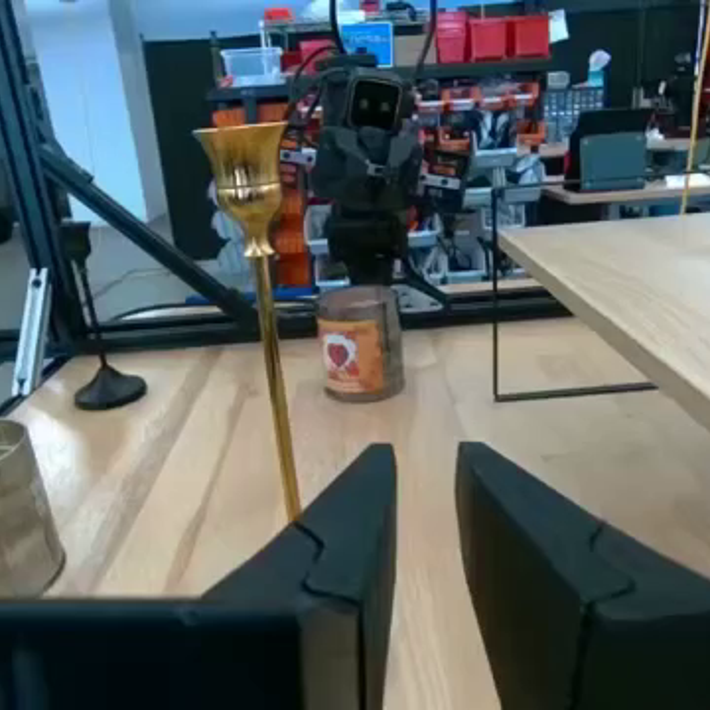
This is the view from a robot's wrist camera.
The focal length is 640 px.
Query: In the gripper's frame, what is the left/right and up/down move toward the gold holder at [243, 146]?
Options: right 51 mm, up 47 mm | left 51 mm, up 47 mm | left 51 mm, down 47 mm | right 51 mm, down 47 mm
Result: left 51 mm, up 47 mm
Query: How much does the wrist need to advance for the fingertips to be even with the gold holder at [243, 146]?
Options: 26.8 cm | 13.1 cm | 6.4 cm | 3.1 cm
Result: 13.1 cm
